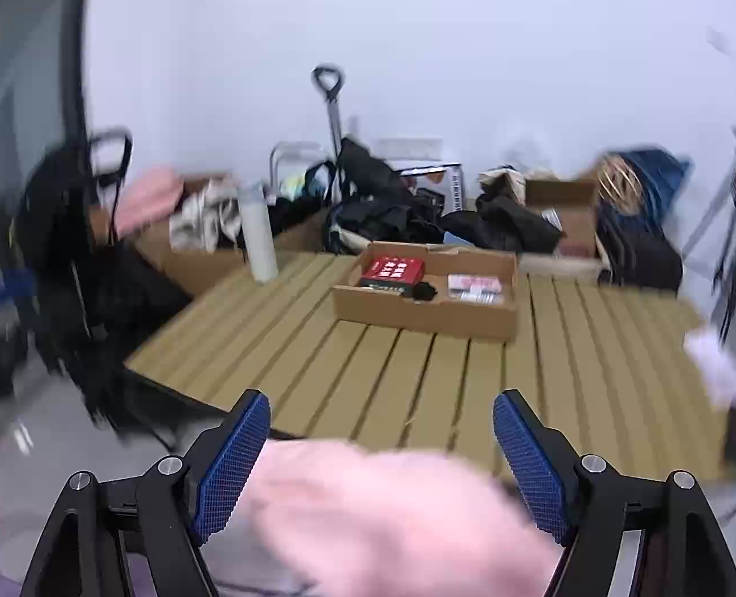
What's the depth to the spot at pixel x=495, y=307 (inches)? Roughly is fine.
The camera is 20 in from the spot at pixel x=495, y=307.
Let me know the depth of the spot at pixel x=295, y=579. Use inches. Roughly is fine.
It's about 11 in away.
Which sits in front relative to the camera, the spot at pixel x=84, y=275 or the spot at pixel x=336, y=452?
The spot at pixel x=336, y=452, by the look of it.
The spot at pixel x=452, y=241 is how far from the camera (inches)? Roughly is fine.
Close to 40 in.
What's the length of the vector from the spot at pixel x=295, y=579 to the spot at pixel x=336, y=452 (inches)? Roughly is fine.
Looks like 6 in.
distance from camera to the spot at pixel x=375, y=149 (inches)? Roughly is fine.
I'd say 49 in.
